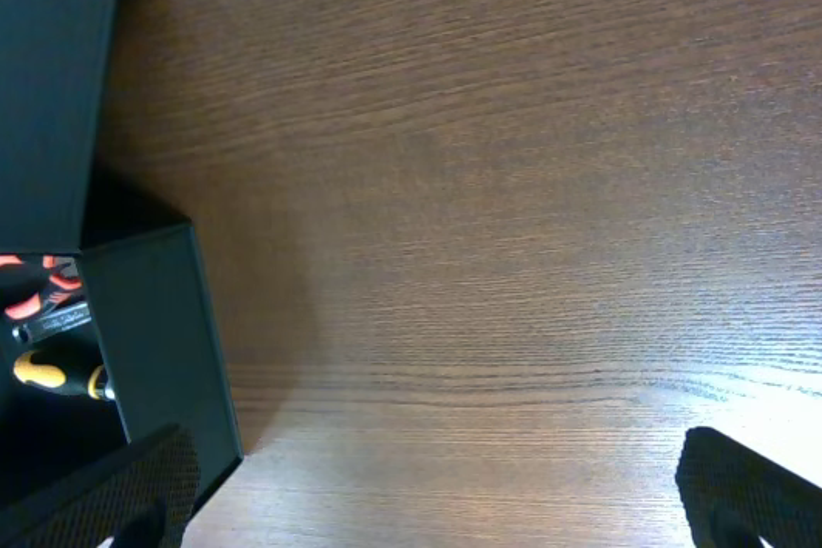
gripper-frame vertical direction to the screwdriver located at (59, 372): down
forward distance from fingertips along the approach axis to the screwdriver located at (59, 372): 21.1 cm
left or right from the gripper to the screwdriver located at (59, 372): left
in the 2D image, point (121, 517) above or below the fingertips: below
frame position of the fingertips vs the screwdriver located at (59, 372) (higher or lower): lower
